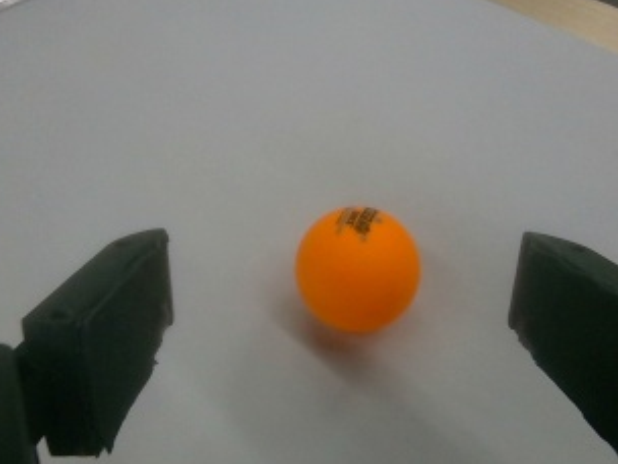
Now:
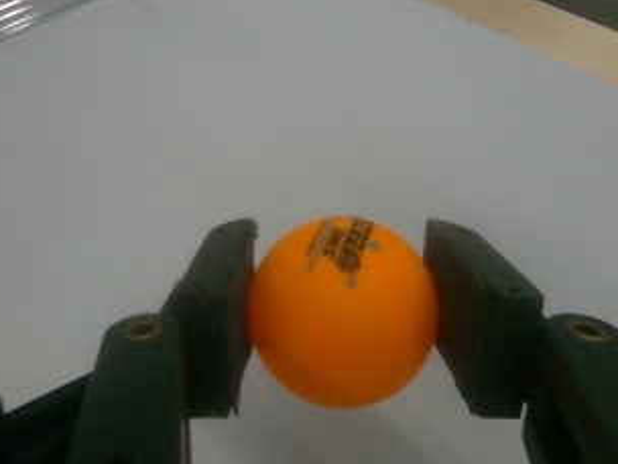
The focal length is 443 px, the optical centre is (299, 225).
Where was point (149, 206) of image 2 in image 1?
[151, 139]
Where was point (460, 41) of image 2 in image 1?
[440, 3]
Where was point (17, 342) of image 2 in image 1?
[34, 245]
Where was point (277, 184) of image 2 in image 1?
[267, 120]
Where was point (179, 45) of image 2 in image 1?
[180, 7]
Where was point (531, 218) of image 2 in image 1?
[497, 149]
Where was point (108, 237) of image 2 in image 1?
[114, 163]
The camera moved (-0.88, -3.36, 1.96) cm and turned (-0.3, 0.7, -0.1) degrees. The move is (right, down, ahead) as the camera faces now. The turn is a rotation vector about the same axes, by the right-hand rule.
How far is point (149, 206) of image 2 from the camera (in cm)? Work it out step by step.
Match in image 1: (151, 139)
Lens distortion: small
Corrected for the turn = (151, 139) rotated by (0.3, -0.7, 0.1) degrees = (145, 136)
Disparity in y = 136 - 206 = -70 px
Pixels from centre = 136 - 225 = -89 px
Depth = (focal length * move down - pixels from centre * move ahead) / disparity = (443 * (-3.36) - (-89) * 1.96) / (-70) = (-1488.48 - (-174.44)) / (-70) = -1314.04 / (-70) = 18.8 cm
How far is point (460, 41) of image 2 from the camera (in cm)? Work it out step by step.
Match in image 1: (440, 3)
Lens distortion: small
Corrected for the turn = (440, 3) rotated by (0.3, -0.7, 0.1) degrees = (435, 1)
Disparity in y = 1 - 41 = -40 px
Pixels from centre = 1 - 225 = -224 px
Depth = (focal length * move down - pixels from centre * move ahead) / disparity = (443 * (-3.36) - (-224) * 1.96) / (-40) = (-1488.48 - (-439.04)) / (-40) = -1049.44 / (-40) = 26.2 cm
